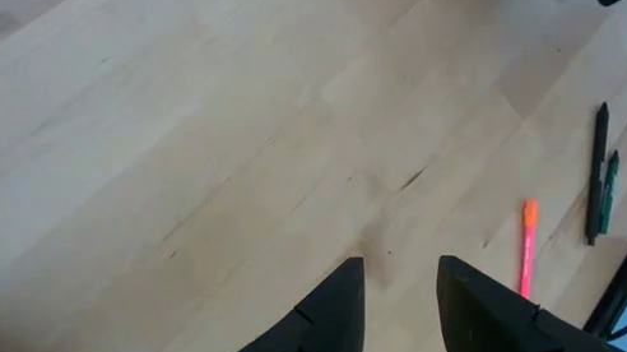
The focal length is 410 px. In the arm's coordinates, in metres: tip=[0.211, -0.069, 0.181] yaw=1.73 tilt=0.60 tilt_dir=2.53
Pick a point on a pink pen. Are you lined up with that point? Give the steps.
Pink pen: pixel (530, 207)
Where the gripper would land if lowered straight down: (256, 251)
Gap right in the picture ≈ 0.242 m
Gap up in the picture ≈ 0.037 m
Picture right, in the arm's axes = (cos(yaw), sin(yaw)) = (cos(1.73), sin(1.73)) = (-0.159, 0.987)
Picture up, in the arm's axes = (-sin(yaw), cos(yaw)) = (-0.987, -0.159)
Move = gap right × picture right + gap up × picture up = 0.242 × (-0.159, 0.987) + 0.037 × (-0.987, -0.159) = (-0.075, 0.233) m
Target = tip + move = (0.211, -0.069) + (-0.075, 0.233) = (0.136, 0.164) m
Distance to move = √((-0.075)² + 0.233²) = 0.245 m
Lined up (within 0.02 m)? 0.245 ≥ 0.02, so no
